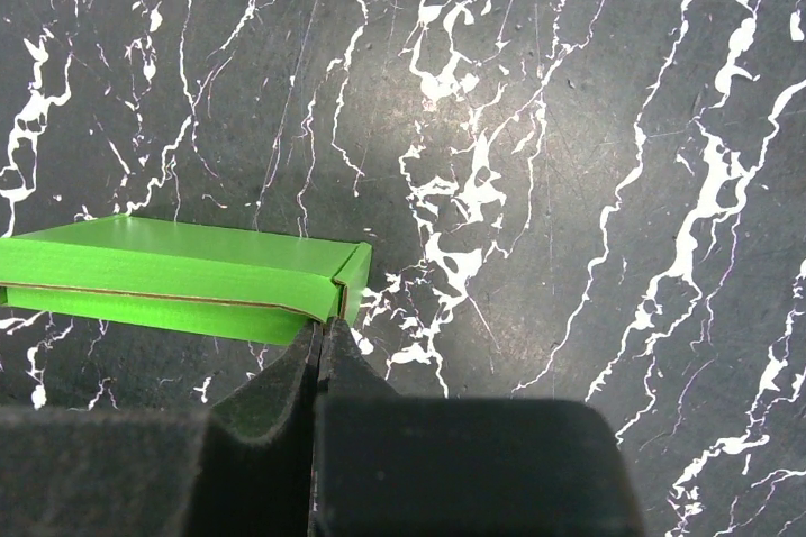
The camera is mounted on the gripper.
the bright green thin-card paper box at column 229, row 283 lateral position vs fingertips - 0.028 m to the left
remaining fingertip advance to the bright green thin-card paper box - 0.012 m
